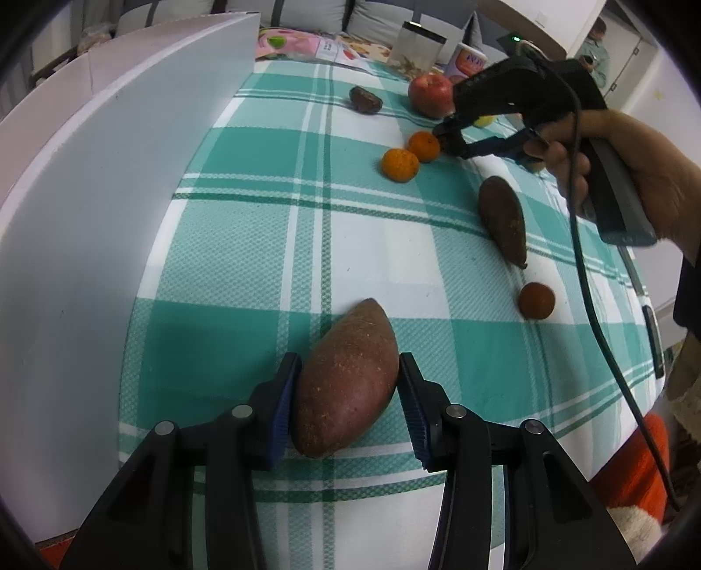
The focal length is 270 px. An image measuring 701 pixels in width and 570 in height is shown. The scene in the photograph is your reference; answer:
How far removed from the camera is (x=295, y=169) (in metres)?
0.192

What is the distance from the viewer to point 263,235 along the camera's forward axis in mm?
160

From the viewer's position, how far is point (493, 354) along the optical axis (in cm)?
15.9

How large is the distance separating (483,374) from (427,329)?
5.0 centimetres

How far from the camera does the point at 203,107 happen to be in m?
0.160

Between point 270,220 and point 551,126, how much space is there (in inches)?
8.46

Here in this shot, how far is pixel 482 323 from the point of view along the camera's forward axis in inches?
6.62

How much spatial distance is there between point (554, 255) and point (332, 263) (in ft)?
0.838

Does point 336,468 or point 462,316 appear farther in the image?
point 462,316

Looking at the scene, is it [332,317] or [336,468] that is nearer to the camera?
[336,468]

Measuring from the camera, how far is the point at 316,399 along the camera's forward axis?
0.092 meters

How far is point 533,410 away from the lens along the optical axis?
0.481ft

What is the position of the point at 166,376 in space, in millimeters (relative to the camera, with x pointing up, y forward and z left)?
(-44, 109, 91)

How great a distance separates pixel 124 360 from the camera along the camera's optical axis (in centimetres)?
10.5

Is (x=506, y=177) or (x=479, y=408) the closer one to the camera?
(x=479, y=408)

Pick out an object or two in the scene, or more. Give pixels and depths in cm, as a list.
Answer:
- brown sweet potato (346,382): 9.3 cm
- checked tabletop (245,246): 15.3 cm
- checked tablecloth (372,246): 17.5 cm

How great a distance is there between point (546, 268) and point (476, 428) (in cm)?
23.4

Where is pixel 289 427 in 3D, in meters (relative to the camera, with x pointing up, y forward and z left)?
(-0.054, 0.096, 0.023)
